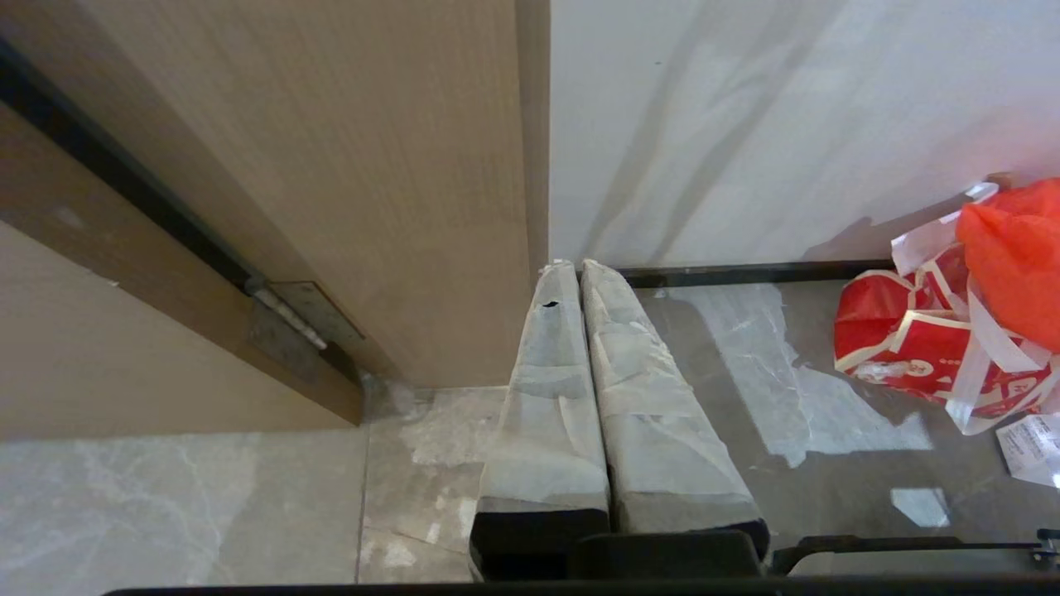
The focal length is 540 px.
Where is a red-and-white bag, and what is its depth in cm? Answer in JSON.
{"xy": [925, 344], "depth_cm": 60.6}
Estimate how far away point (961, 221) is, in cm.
55.8
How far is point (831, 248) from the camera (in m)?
0.772
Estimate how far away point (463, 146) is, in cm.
29.8
